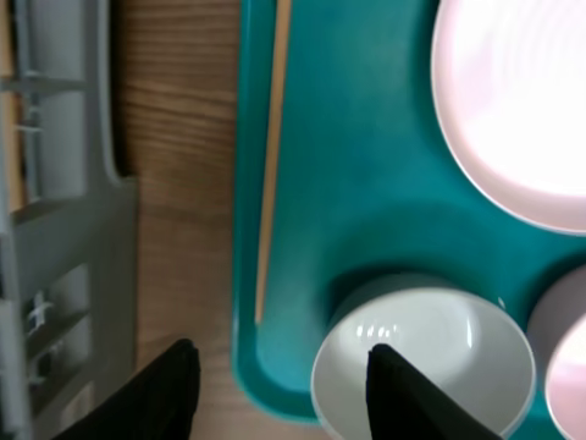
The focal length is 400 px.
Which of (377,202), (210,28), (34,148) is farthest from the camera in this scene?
(377,202)

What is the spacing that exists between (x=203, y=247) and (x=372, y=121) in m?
0.128

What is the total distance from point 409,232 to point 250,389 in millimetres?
150

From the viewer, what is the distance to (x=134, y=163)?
236 mm

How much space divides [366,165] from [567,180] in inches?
4.33

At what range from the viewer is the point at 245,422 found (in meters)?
0.297

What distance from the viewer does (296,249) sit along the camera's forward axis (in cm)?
24.6

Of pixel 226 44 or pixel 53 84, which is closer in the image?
pixel 53 84

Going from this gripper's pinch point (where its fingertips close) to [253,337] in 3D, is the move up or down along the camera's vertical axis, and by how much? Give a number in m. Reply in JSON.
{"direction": "down", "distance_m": 0.046}

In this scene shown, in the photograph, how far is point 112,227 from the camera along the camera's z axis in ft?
0.720

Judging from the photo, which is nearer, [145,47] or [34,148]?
[34,148]

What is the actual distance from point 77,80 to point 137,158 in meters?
0.071

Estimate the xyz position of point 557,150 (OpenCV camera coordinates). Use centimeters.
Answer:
(14.3, -3.7, 21.6)

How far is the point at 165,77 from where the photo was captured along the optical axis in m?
0.220

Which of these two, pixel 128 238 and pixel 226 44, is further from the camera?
pixel 128 238

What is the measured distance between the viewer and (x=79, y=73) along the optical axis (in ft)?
0.554

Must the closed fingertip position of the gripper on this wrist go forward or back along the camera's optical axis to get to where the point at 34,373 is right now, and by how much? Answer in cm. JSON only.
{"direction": "forward", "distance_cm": 7.8}

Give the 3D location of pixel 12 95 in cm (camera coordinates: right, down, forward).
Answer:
(-9.9, -4.4, 13.6)

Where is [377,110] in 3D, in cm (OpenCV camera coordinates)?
(4.6, -6.0, 21.7)

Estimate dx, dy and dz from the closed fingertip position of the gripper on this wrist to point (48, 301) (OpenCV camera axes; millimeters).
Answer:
(-109, 3, 82)

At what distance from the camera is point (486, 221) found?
23.5 cm

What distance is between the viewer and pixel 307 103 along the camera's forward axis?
0.714 feet

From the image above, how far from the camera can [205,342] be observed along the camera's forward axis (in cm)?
27.6

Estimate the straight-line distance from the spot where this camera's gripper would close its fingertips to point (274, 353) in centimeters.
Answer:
18.6

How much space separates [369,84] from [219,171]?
9.8 centimetres

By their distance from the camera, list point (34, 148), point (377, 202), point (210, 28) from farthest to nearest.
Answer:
1. point (377, 202)
2. point (210, 28)
3. point (34, 148)

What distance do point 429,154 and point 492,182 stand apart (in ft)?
0.121
